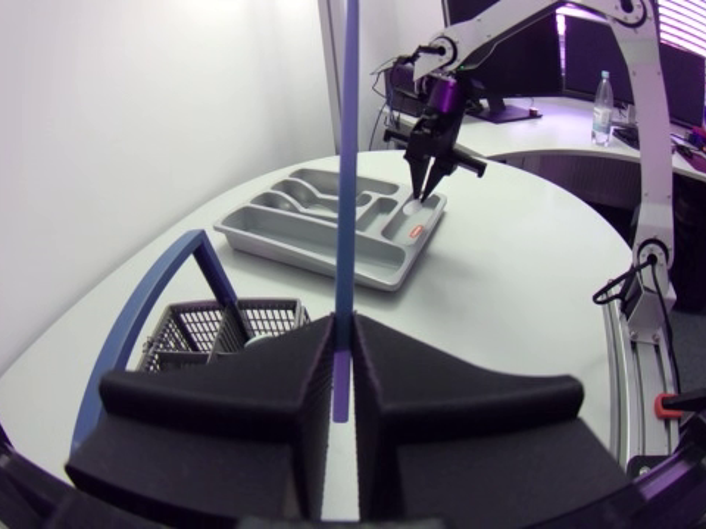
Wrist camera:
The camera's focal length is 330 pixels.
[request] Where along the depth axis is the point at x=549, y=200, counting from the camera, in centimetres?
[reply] 64.5 centimetres.
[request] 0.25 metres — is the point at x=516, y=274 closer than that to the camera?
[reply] Nope.
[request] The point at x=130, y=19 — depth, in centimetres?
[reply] 44.5 centimetres.
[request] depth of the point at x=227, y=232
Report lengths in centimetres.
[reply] 55.7 centimetres.
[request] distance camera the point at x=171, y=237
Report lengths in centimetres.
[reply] 66.9 centimetres.
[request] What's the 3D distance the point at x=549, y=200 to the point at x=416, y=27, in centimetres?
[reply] 173.1 centimetres.
